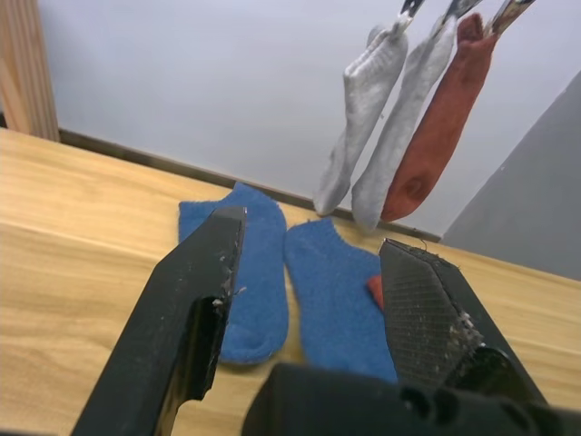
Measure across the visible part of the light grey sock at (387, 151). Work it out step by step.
Physical span ≈ 17.2 cm
Endpoints: (357, 223), (442, 26)
Span in the image = sqrt((442 - 357)^2 + (223 - 26)^2) = 215 px
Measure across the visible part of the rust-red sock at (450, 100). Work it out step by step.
Physical span ≈ 17.2 cm
Endpoints: (401, 217), (482, 27)
Span in the image = sqrt((482 - 401)^2 + (217 - 27)^2) = 207 px
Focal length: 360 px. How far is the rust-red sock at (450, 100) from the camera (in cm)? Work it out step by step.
Distance = focal length * physical span / span in the image = 360 * 17.2 / 207 = 29.9 cm
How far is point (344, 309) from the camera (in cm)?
27.3
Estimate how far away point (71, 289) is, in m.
0.281
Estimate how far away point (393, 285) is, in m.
0.090
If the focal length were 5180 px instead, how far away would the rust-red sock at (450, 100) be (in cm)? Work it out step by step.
Distance = focal length * physical span / span in the image = 5180 * 17.2 / 207 = 430.4 cm
